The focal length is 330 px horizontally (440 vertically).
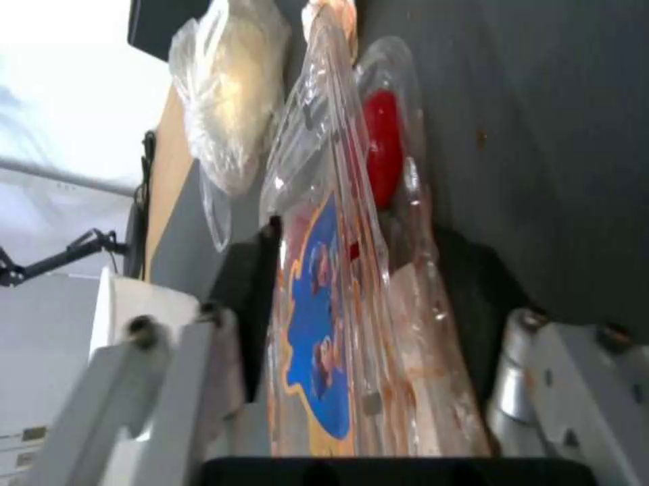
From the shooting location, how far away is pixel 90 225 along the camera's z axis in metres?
0.904

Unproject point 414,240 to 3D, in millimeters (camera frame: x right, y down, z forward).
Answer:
(34, -1, 125)

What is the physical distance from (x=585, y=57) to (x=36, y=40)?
805mm

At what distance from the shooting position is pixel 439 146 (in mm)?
133

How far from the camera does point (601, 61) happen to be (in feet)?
0.310

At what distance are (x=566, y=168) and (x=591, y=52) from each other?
1.04 inches

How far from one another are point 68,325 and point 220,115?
3.743 feet

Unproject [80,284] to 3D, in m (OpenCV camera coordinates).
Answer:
(-0.839, 0.109, 1.116)

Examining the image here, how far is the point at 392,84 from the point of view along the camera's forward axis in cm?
14.6

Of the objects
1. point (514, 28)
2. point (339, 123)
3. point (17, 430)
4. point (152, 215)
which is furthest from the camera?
point (17, 430)

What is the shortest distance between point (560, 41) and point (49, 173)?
1052 millimetres

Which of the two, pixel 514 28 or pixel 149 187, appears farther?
pixel 149 187

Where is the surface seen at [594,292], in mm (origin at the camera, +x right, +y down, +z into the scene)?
(75, 11, 91)

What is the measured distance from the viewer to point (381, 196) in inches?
5.34

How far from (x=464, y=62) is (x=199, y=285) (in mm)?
322

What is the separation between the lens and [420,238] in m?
0.124

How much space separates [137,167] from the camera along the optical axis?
85.3 centimetres

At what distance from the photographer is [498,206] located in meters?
0.113

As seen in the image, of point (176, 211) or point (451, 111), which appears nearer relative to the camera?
point (451, 111)

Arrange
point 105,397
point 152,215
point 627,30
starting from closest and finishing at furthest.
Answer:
point 105,397 < point 627,30 < point 152,215

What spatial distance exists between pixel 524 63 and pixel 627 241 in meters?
0.053

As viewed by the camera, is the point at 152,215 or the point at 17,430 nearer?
the point at 152,215

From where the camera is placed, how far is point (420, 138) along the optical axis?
13.6 centimetres
